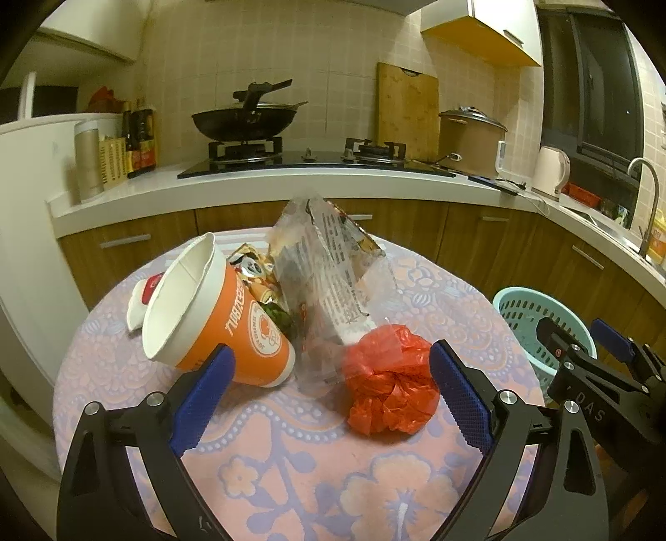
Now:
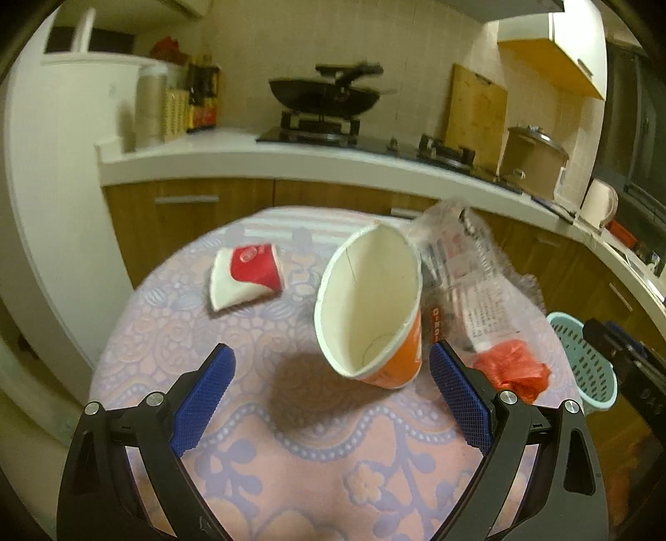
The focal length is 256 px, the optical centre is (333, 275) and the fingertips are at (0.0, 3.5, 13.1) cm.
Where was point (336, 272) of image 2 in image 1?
[174, 284]
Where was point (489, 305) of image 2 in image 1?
[341, 291]
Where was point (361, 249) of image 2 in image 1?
[195, 261]
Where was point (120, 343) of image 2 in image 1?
[66, 365]
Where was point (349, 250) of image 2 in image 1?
[184, 263]
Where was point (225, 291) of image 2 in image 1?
[136, 314]
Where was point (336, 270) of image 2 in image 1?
[173, 282]
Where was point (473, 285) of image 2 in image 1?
[324, 273]
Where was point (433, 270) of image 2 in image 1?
[300, 266]
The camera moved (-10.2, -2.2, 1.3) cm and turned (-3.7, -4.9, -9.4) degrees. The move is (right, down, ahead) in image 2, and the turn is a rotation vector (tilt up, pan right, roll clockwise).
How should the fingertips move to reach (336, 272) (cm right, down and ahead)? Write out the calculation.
In image 1: (174, 284)
Lens distortion: too large to triangulate
Depth by eye: about 15.2 cm
Right of the camera = (x - centre x) * depth / focal length = (336 - 333) * 15.2 / 256 = 0.2 cm
Down from the camera = (y - centre y) * depth / focal length = (272 - 275) * 15.2 / 256 = -0.2 cm
From the fingertips = (right, down, depth) - fingertips = (0.2, -0.2, 15.2) - (0.0, 3.5, 13.1) = (0.2, -3.7, 2.1) cm
Is that point where the fingertips would close? no
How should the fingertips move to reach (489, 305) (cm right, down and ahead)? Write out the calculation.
In image 1: (341, 291)
Lens distortion: too large to triangulate
Depth by eye: about 17.3 cm
Right of the camera: about 12.3 cm
Down from the camera: about 2.3 cm
From the fingertips = (right, down, depth) - fingertips = (12.3, 2.3, 17.3) - (0.0, 3.5, 13.1) = (12.3, -1.2, 4.2) cm
Is that point where the fingertips would close? no
